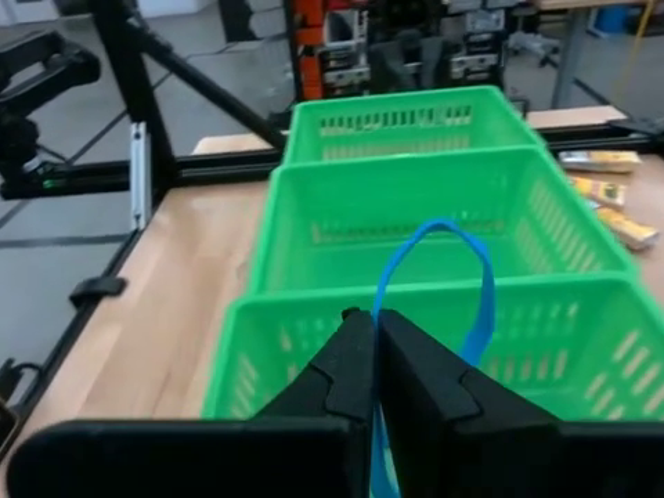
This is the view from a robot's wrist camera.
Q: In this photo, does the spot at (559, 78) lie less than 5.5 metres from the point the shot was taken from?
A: Yes
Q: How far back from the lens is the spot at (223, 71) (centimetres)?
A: Somewhere near 355.7 centimetres.
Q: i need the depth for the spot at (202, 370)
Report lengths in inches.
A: It's about 15.7 inches away.
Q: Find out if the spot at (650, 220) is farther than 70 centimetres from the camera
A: No
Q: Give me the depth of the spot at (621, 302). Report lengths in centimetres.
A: Close to 17.1 centimetres.
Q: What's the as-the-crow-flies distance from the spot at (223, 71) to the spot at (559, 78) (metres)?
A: Roughly 2.455 metres.
